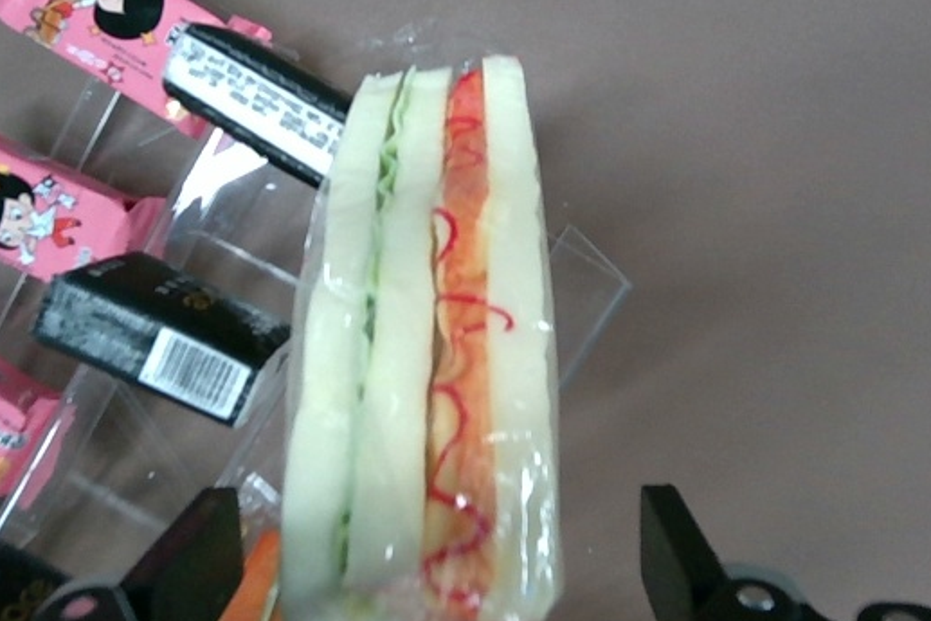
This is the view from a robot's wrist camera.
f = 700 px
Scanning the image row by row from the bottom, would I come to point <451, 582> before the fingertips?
yep
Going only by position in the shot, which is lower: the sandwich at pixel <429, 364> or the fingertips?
the fingertips
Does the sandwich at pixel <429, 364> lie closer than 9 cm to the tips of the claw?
yep
